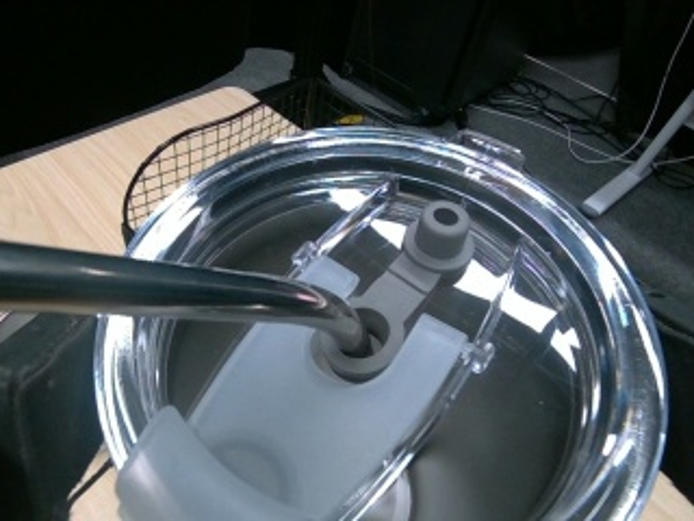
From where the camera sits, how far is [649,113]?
71.72 inches

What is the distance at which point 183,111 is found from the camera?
625 mm

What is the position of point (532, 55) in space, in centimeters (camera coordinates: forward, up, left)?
(219.3, 93.4, -84.1)

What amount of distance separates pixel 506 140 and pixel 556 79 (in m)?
0.572

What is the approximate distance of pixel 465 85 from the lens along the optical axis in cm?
177.0

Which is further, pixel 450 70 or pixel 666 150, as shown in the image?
pixel 666 150

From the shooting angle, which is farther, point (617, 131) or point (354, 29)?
point (617, 131)

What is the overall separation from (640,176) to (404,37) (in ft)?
3.289

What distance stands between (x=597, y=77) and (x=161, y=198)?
210.4cm

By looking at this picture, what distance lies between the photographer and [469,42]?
1.595 meters

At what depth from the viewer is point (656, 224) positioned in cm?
169.1

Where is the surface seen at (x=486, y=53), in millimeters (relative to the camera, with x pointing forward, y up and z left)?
(1745, 755, -506)

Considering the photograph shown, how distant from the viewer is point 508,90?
211.1 centimetres

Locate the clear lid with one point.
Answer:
(551, 359)

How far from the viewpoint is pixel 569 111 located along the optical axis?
2.070 metres

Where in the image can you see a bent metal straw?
(74, 281)

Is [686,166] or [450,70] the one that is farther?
[686,166]

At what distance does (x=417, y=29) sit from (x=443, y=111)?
30.5 centimetres

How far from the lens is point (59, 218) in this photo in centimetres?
47.6
